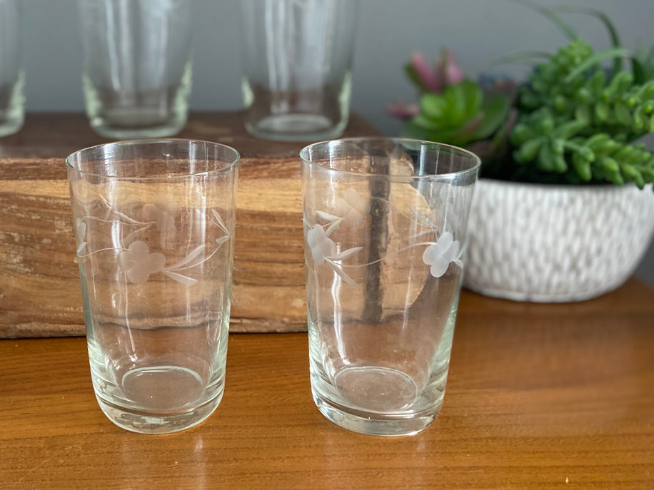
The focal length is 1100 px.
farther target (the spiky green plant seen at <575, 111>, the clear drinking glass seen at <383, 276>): spiky green plant
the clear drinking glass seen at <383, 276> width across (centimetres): 6
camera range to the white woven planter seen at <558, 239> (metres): 0.57
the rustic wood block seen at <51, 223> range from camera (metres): 0.52
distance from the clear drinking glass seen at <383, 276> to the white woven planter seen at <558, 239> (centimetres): 17
